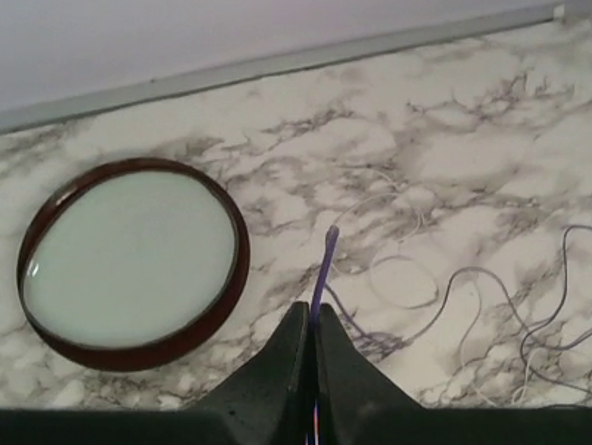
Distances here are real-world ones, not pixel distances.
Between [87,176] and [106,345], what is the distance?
0.535ft

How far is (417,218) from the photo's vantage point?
573 millimetres

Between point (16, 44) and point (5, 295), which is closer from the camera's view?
point (5, 295)

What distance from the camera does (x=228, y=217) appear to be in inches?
21.35

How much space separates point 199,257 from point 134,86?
232 mm

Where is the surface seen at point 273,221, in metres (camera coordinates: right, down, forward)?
(-0.022, 0.000, 0.569)

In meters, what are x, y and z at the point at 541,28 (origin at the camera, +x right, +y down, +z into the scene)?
(0.295, -0.233, 0.685)

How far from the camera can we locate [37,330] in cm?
49.0

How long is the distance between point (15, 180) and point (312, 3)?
1.168ft

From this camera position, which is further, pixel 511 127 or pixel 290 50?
pixel 290 50

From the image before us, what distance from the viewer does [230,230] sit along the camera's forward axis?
1.765 feet

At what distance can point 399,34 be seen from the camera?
68.1 cm

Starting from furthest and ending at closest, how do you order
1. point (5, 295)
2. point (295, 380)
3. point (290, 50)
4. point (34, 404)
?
1. point (290, 50)
2. point (5, 295)
3. point (34, 404)
4. point (295, 380)

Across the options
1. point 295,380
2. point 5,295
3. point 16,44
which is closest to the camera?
point 295,380

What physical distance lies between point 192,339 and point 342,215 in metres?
0.189

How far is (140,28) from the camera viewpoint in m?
0.590

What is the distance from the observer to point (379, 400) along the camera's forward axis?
0.274 ft

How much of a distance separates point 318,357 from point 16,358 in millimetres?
483

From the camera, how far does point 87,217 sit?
53.6 centimetres

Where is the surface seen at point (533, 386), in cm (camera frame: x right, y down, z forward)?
(21.4, 14.8, 50.4)

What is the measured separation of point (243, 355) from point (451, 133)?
32.1 centimetres

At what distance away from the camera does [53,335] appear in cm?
48.8
